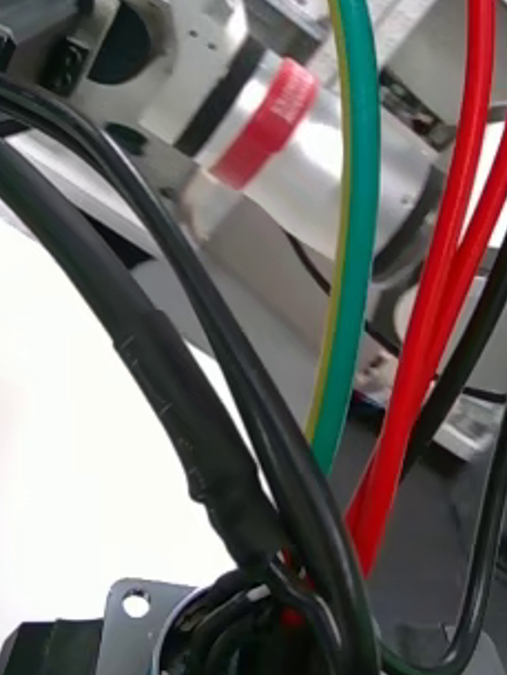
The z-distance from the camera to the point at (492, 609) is 254.5 cm.
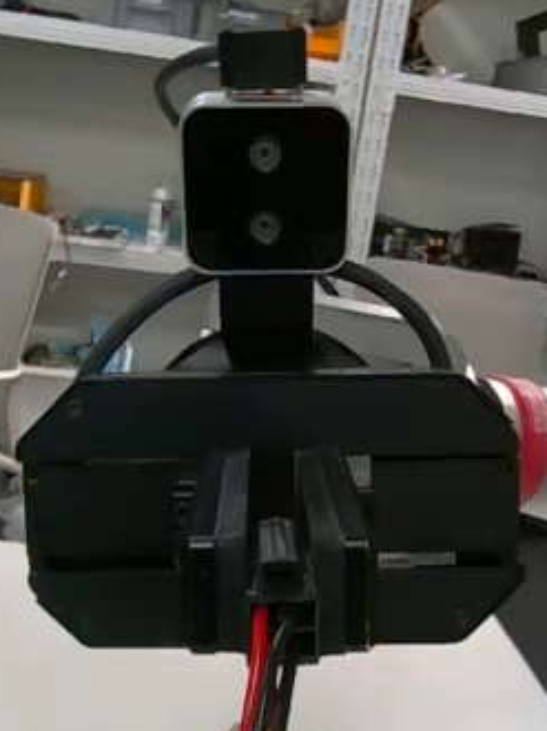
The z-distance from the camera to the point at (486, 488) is 21.0 cm.
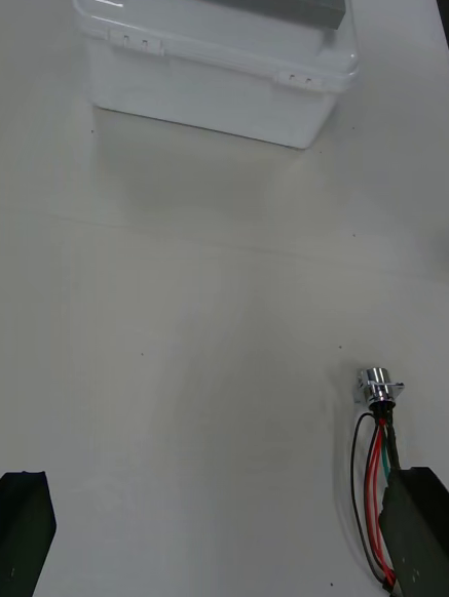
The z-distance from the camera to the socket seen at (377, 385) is 33.1 cm.
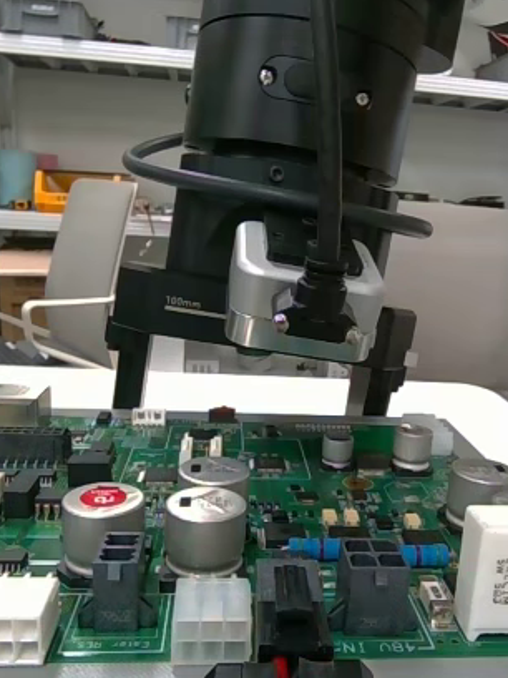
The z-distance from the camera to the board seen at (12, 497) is 17.3 cm.
